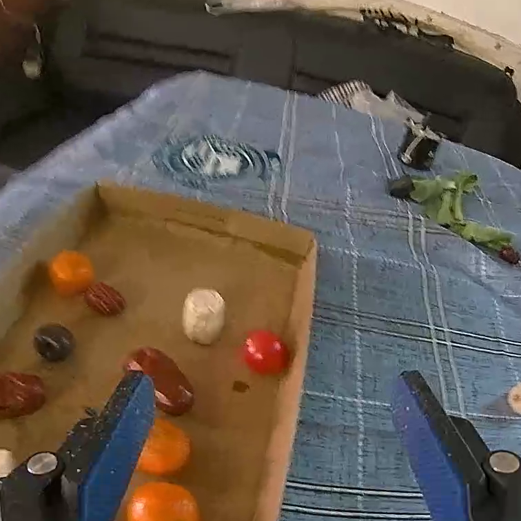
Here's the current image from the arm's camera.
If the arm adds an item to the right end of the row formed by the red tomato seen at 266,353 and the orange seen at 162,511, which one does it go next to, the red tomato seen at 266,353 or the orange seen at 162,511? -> the red tomato
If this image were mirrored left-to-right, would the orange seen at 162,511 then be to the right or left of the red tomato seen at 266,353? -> right
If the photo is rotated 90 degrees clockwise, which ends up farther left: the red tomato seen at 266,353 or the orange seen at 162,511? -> the orange
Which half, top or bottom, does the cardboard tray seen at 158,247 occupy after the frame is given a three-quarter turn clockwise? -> bottom
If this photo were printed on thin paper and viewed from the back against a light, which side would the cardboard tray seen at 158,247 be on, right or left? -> right
